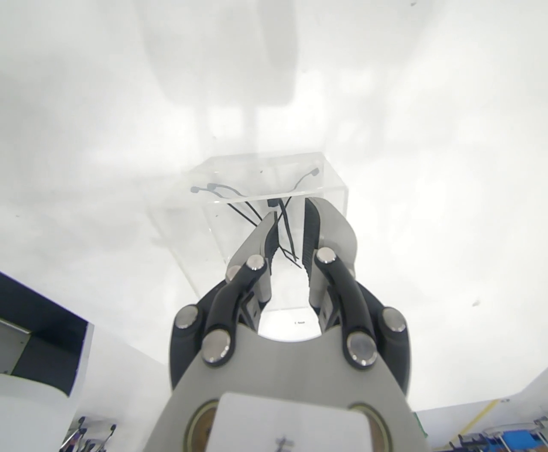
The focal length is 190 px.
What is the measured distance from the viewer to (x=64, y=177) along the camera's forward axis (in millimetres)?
119

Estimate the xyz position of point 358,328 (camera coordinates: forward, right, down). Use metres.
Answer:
(0.061, 0.022, 0.037)

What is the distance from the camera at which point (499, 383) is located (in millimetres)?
393

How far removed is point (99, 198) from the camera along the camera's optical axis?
128 millimetres

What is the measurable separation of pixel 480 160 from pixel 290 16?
146 mm

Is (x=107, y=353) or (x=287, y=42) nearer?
(x=287, y=42)

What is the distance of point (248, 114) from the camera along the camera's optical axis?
10.7cm

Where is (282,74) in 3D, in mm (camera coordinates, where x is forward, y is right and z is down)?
(98, -4, -71)

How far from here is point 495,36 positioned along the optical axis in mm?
94

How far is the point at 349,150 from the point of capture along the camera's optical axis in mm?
121

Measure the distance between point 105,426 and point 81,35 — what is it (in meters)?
4.284

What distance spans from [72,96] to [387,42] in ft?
0.529

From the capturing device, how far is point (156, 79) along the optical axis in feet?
0.316

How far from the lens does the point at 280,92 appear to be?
4.02 inches

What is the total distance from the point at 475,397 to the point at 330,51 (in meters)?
0.743

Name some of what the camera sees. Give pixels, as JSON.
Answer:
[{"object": "small clear box", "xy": [331, 179]}]

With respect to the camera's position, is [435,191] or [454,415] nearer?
[435,191]

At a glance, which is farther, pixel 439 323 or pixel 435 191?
pixel 439 323
